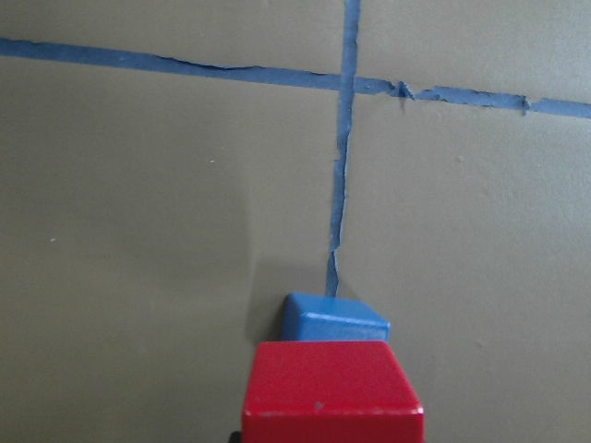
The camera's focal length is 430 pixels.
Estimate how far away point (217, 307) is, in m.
0.266
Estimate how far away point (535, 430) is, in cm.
30.7
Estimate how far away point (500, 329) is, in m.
0.298
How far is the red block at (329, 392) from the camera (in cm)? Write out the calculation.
True size: about 5.1 cm
Opposite edges: (247, 392), (414, 392)
Size in pixels = 414 - 247 = 167 px
Distance from the camera = focal length * true size / size in pixels = 430 * 5.1 / 167 = 13.1 cm
